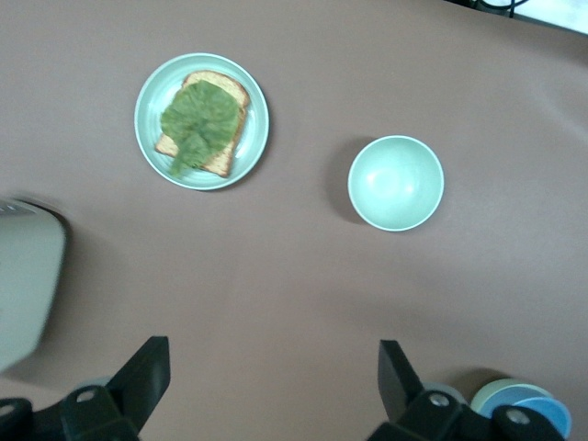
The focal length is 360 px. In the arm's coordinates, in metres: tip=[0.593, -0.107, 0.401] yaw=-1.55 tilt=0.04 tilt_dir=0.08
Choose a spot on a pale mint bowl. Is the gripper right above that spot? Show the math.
Pale mint bowl: at (395, 183)
Where the gripper would land: (291, 250)
Gap right in the picture ~ 0.163 m
Gap up in the picture ~ 0.104 m
Picture right, in the arm's axes = (cos(yaw), sin(yaw)) = (cos(-1.55), sin(-1.55)) = (0.021, -1.000)
Picture up, in the arm's axes = (-sin(yaw), cos(yaw)) = (1.000, 0.021)
Move = gap right * picture right + gap up * picture up = 0.163 * (0.021, -1.000) + 0.104 * (1.000, 0.021) = (0.107, -0.161) m
New position = tip + move = (0.593, -0.107) + (0.107, -0.161) = (0.700, -0.268) m
Distance to move = sqrt(0.107**2 + (-0.161)**2) = 0.193 m
Lined up (within 0.02 m)? 0.193 >= 0.02, so no
